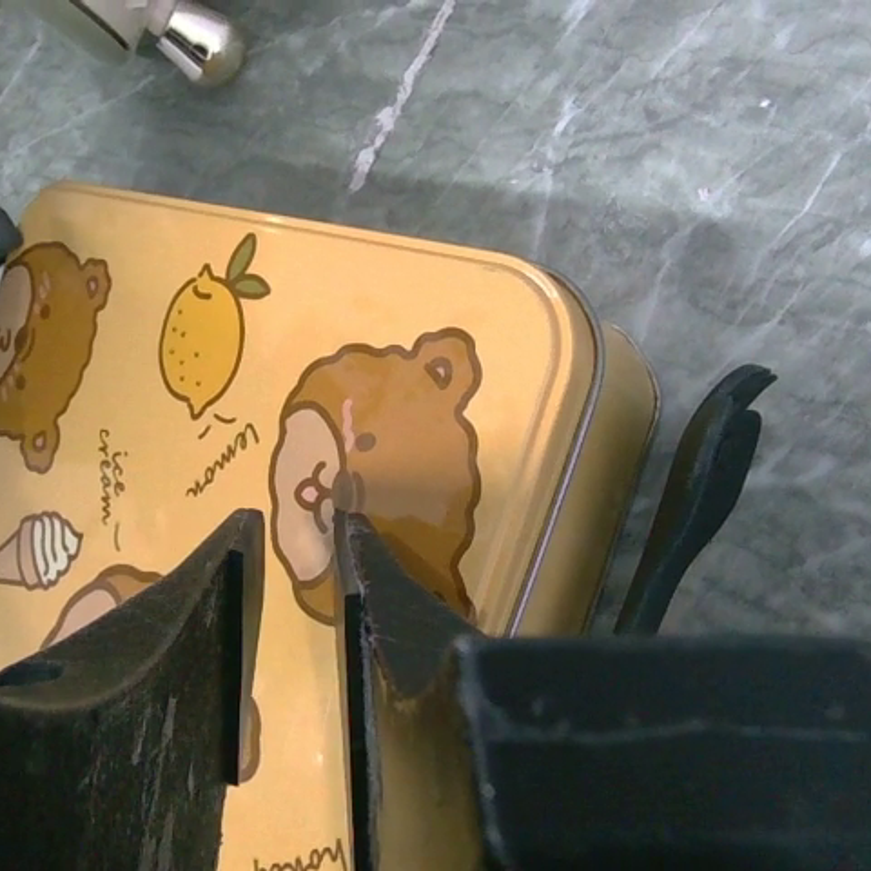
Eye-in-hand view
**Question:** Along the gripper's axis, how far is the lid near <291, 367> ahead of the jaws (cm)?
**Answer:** Approximately 4 cm

